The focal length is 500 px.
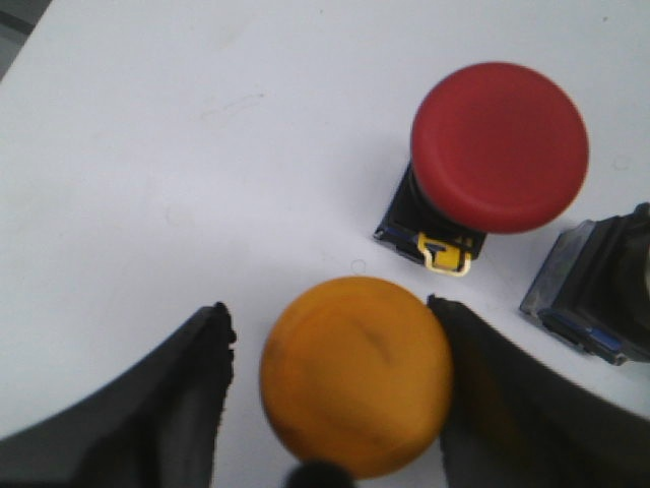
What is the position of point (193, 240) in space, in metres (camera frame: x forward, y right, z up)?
(0.177, -0.047, -0.007)

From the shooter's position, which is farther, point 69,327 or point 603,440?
point 69,327

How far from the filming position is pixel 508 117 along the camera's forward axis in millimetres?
108

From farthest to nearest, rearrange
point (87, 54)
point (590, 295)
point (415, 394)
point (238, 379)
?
point (87, 54)
point (238, 379)
point (590, 295)
point (415, 394)

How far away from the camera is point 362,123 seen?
18.7cm

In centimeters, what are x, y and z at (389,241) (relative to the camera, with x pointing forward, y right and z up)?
(16.5, 2.1, -0.7)

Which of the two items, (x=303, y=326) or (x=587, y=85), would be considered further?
(x=587, y=85)

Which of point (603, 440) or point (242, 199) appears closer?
point (603, 440)

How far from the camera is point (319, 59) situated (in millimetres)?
192

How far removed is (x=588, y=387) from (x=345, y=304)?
0.383 feet

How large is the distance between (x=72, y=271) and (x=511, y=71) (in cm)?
15.2

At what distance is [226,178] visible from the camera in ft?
0.60

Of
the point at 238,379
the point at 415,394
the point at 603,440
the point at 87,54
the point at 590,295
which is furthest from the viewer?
the point at 87,54

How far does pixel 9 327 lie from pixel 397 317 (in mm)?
140

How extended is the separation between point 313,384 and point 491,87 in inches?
2.89

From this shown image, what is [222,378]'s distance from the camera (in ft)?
0.39

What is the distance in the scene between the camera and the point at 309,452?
9.8 cm

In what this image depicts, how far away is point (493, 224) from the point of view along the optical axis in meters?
0.11

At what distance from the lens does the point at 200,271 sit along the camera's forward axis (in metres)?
0.17

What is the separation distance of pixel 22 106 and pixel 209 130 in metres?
0.07

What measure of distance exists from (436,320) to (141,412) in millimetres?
62

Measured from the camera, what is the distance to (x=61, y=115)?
0.18 meters

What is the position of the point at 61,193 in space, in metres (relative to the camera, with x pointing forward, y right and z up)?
(0.179, -0.094, 0.010)
